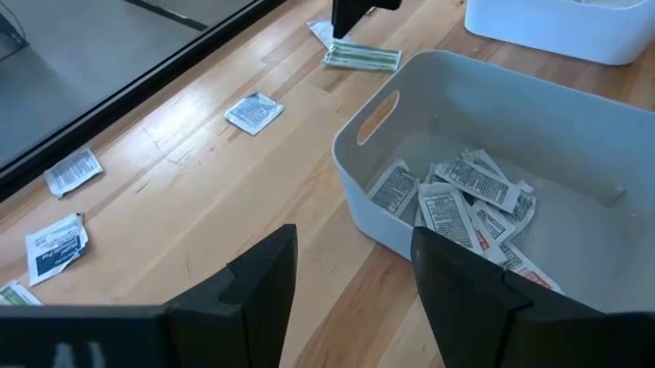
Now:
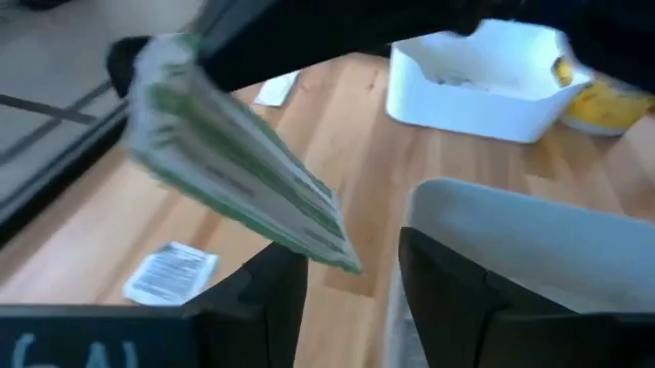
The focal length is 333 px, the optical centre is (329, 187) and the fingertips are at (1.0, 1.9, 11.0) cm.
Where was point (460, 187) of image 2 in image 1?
[463, 62]
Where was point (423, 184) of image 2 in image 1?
[426, 54]
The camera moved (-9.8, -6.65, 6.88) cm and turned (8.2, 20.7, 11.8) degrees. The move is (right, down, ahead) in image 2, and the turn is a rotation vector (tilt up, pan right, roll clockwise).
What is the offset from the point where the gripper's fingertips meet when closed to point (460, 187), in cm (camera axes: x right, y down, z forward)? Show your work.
Same point in image 1: (463, 62)
Lens distortion: small
Corrected for the turn = (463, 62) rotated by (-8.2, -20.7, -11.8) degrees = (314, 109)
Shift in x = 314 - 460 = -146 px
Pixels from centre = 314 - 329 = -15 px
Depth = (focal length × move right - pixels from centre × move ahead) / shift = (333 × (-9.8) - (-15) × 6.88) / (-146) = (-3263.4 - (-103.2)) / (-146) = -3160.2 / (-146) = 21.6 cm
Right of the camera = (x - centre x) × depth / focal length = (460 - 329) × 21.6 / 333 = 8.5 cm
Down from the camera = (y - centre y) × depth / focal length = (187 - 187) × 21.6 / 333 = 0.0 cm
Offset = (right, down, depth) - fingertips = (8.5, 0.0, 21.6) - (1.0, 1.9, 11.0) = (7.5, -1.9, 10.6) cm
Is that point where the fingertips would close? no
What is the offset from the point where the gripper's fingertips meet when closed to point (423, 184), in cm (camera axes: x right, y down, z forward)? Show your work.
Same point in image 1: (426, 54)
Lens distortion: small
Corrected for the turn = (426, 54) rotated by (-8.2, -20.7, -11.8) degrees = (280, 105)
Shift in x = 280 - 423 = -143 px
Pixels from centre = 280 - 329 = -49 px
Depth = (focal length × move right - pixels from centre × move ahead) / shift = (333 × (-9.8) - (-49) × 6.88) / (-143) = (-3263.4 - (-337.12)) / (-143) = -2926.28 / (-143) = 20.5 cm
Right of the camera = (x - centre x) × depth / focal length = (423 - 329) × 20.5 / 333 = 5.8 cm
Down from the camera = (y - centre y) × depth / focal length = (184 - 187) × 20.5 / 333 = -0.2 cm
Offset = (right, down, depth) - fingertips = (5.8, -0.2, 20.5) - (1.0, 1.9, 11.0) = (4.8, -2.1, 9.5) cm
Is that point where the fingertips would close? no
